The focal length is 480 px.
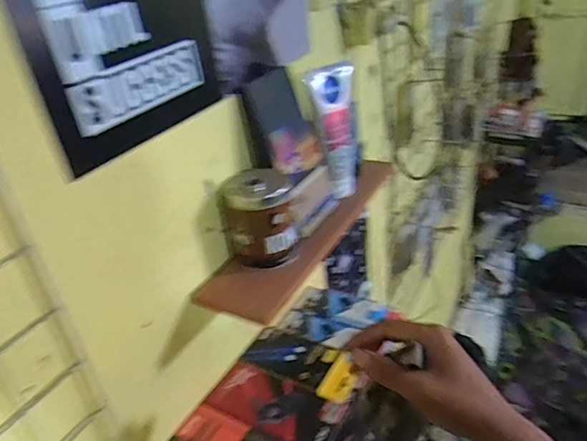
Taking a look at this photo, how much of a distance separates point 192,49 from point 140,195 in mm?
151

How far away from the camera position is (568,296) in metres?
2.27

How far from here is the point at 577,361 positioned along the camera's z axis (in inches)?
78.99

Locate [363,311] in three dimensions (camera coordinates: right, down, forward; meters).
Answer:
(0.104, 0.136, 0.724)

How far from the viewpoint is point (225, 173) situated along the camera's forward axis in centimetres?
54.1

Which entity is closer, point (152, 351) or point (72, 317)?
point (72, 317)

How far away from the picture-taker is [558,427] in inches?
67.71

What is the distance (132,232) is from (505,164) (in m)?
2.12

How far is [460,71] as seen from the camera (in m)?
1.61

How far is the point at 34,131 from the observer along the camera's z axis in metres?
0.35

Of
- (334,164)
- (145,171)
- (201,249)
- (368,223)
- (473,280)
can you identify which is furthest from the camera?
(473,280)

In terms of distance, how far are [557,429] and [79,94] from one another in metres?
1.94

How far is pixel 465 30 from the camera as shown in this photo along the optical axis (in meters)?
1.34

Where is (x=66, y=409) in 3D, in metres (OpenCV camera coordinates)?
(-0.193, 0.160, 0.412)

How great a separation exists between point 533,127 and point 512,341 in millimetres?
964

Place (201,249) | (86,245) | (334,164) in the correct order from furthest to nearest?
(334,164)
(201,249)
(86,245)

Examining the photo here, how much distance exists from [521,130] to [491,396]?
6.744ft

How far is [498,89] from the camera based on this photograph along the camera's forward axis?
6.567 ft

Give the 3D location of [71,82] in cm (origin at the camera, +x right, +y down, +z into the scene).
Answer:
(-16.8, -10.4, 36.6)

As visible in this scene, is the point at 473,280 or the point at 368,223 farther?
the point at 473,280

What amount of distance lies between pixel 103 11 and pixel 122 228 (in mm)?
185

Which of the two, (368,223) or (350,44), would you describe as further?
(368,223)

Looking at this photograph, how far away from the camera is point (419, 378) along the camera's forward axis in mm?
392
